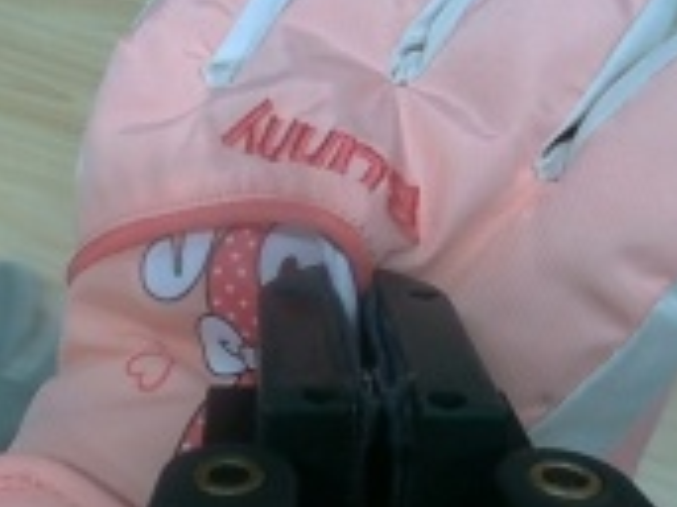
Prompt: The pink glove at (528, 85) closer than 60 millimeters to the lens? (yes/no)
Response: no

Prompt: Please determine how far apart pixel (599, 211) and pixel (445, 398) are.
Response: approx. 40 millimeters

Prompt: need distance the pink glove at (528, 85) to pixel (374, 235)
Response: approx. 30 millimeters

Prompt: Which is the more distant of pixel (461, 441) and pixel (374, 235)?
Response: pixel (374, 235)

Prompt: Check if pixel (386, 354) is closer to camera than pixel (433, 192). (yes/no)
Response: yes

